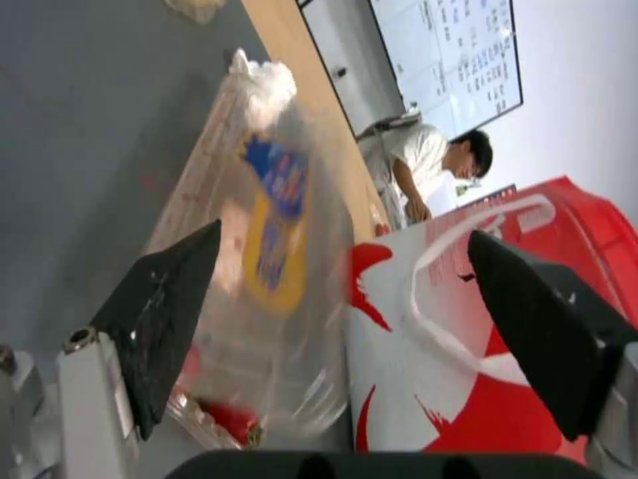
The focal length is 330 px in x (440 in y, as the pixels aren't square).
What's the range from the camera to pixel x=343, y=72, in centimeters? It's 319 cm away.
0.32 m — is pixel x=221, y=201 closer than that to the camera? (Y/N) Y
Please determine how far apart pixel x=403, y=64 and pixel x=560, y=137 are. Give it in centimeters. I get 145 cm.
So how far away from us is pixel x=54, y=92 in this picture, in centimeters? I'd say 16 cm.
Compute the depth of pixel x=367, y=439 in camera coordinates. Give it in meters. 0.33 m.
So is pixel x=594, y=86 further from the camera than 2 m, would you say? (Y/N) Y
